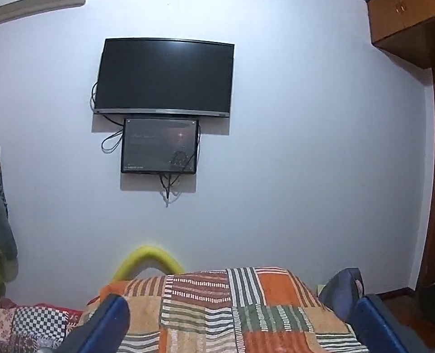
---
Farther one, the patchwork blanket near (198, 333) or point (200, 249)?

Point (200, 249).

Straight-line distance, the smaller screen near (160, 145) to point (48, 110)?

2.4 feet.

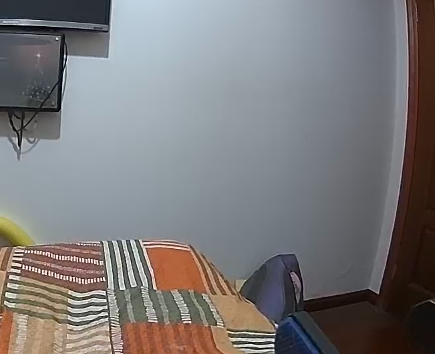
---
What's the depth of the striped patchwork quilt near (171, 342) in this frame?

2.1 feet.

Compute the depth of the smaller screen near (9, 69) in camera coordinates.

4.1 feet.

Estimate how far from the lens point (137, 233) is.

5.4 feet.

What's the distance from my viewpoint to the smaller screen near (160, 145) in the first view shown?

4.6 feet.

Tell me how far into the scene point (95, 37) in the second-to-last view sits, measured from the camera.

4.5 feet.

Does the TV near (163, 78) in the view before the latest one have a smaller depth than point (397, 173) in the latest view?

Yes.

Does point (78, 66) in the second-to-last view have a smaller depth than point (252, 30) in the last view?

Yes.

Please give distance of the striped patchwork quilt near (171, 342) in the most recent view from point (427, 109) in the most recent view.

6.6 feet.

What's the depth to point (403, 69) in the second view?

7.2 feet.

